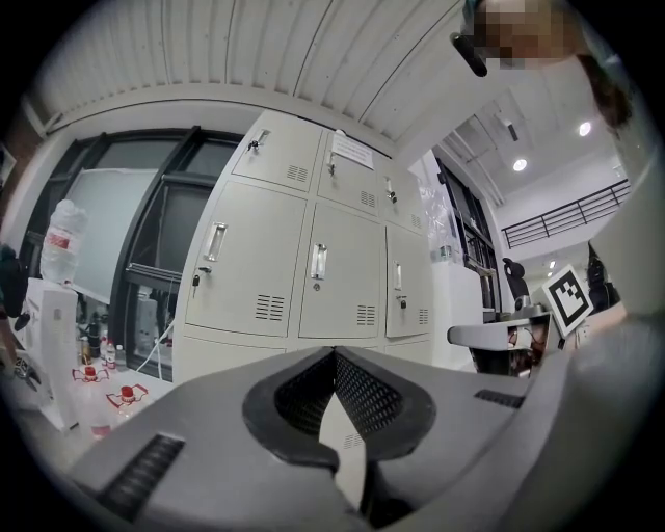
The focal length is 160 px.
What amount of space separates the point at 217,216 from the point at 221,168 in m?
1.39

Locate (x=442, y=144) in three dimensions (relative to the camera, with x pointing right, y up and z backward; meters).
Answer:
(2.673, 3.015, -2.812)

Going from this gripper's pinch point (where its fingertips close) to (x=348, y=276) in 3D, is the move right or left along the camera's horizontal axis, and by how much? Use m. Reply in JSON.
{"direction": "right", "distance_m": 0.038}

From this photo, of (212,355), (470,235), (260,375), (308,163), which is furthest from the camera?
(470,235)

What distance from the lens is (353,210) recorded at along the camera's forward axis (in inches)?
21.74

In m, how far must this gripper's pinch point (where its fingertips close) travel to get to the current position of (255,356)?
0.34

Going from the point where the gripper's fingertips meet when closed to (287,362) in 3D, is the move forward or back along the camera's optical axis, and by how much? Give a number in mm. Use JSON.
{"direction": "back", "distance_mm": 27}

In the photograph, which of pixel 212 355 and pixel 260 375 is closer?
pixel 260 375

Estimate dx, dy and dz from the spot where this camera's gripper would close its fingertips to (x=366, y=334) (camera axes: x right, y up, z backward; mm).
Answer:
(94, -158, -354)

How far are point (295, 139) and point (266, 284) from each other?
0.58 m

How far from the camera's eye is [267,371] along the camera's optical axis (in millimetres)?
67

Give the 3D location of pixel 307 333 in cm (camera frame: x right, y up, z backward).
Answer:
(-7.1, -17.7, -39.6)

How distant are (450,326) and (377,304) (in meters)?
0.33

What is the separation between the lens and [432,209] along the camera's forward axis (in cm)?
92.2

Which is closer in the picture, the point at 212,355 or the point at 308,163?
the point at 212,355

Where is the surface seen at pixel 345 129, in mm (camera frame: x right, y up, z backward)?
(118, 1387, -1274)

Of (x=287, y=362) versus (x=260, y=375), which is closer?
(x=260, y=375)

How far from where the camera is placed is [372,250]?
0.54 m

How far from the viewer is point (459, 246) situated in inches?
69.62

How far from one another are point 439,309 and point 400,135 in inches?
75.05

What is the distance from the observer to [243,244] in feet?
1.24

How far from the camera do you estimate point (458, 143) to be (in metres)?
2.72

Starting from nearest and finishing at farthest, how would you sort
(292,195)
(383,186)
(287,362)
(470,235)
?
(287,362) → (292,195) → (383,186) → (470,235)

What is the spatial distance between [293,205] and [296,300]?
0.29 meters

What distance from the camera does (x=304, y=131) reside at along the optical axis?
557 millimetres

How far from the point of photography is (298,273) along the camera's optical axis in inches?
16.65

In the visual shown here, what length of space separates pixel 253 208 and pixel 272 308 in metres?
0.29
